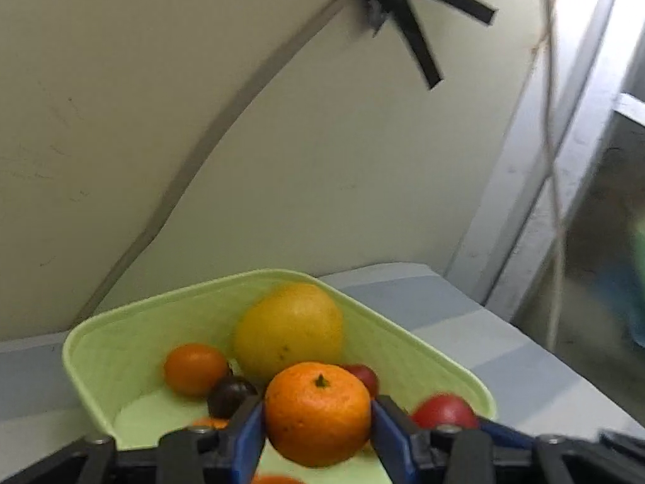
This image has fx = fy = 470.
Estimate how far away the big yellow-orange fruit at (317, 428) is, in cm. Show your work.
Real size ~ 3.3 cm
Endpoints: (317, 363), (317, 467)
Size in the image = 467 - 363 = 104 px
Depth = focal length * real size / size in the image = 470 * 3.3 / 104 = 14.9 cm
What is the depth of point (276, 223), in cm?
34.3
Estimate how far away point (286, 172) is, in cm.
32.1
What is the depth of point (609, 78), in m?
0.389
